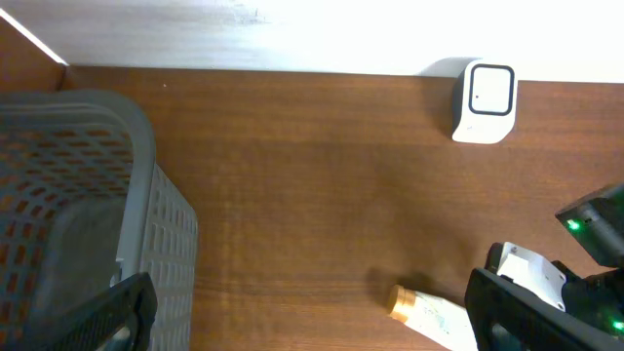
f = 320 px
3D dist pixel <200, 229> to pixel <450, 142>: 18.7 in
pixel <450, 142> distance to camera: 23.1 in
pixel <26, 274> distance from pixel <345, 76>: 24.4 in
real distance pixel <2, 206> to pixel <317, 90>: 20.1 in
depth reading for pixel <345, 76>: 24.9 in
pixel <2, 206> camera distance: 16.2 in
